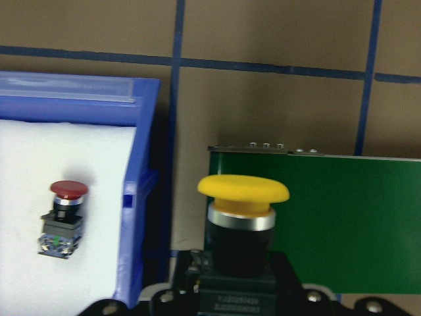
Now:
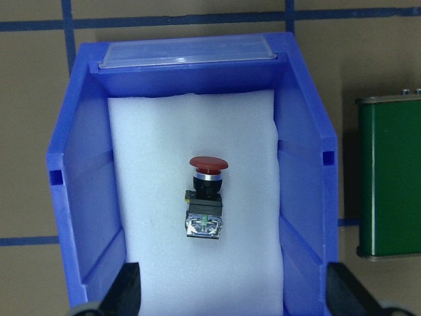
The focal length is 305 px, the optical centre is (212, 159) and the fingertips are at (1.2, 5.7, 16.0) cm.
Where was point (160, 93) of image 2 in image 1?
[39, 119]
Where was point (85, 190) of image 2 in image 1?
out of view
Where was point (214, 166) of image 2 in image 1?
[70, 192]
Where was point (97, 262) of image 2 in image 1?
out of view
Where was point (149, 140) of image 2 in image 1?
[23, 160]
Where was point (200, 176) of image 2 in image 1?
[57, 201]
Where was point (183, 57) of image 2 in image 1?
[57, 92]
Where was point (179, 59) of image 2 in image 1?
[53, 93]
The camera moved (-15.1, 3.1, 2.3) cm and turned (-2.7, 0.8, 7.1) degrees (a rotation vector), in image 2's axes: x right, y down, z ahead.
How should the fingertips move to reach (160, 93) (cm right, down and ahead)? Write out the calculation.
Match in image 1: (39, 119)
Lens distortion: small
Without the rotation = (39, 119) rotated by (2.7, -0.8, -7.1) degrees = (28, 126)
Disparity in x = 28 - 160 = -132 px
Pixels from centre = 28 - 212 = -184 px
Depth = (focal length × move right - pixels from centre × move ahead) / disparity = (305 × (-15.1) - (-184) × 2.3) / (-132) = (-4605.5 - (-423.2)) / (-132) = -4182.3 / (-132) = 31.7 cm
Right of the camera = (x - centre x) × depth / focal length = (160 - 212) × 31.7 / 305 = -5.4 cm
Down from the camera = (y - centre y) × depth / focal length = (93 - 159) × 31.7 / 305 = -6.9 cm
From the fingertips = (right, down, depth) - fingertips = (-5.4, -6.9, 31.7) - (1.2, 5.7, 16.0) = (-6.6, -12.6, 15.7) cm
Would the fingertips close on that exact spot? no
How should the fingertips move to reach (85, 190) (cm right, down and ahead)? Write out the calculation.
Match in image 1: out of view, so can't triangulate
Estimated depth ≈ 24.6 cm
Right of the camera = (x - centre x) × depth / focal length = (85 - 212) × 24.6 / 305 = -10.2 cm
Down from the camera = (y - centre y) × depth / focal length = (190 - 159) × 24.6 / 305 = 2.5 cm
From the fingertips = (right, down, depth) - fingertips = (-10.2, 2.5, 24.6) - (1.2, 5.7, 16.0) = (-11.4, -3.2, 8.6) cm
Would the fingertips close on that exact spot? no
